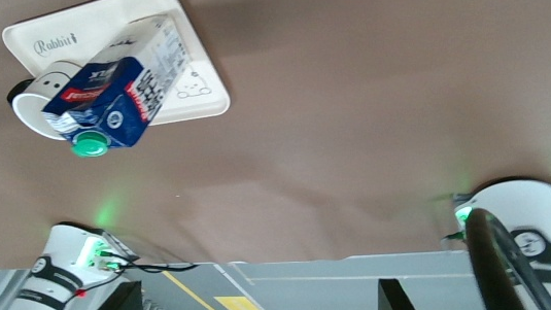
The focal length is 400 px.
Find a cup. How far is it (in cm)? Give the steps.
Position in the image: (29, 97)
Edge pixels: (32, 129), (47, 67)
Apparent span = √((47 − 32)² + (129 − 67)²) = 64 px
Real span ≈ 9.7 cm
Depth = focal length × real span ÷ apparent span = 400 × 9.7 ÷ 64 = 60.6 cm
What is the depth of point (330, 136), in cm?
64.7
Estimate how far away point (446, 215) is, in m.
0.758
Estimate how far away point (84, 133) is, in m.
0.395
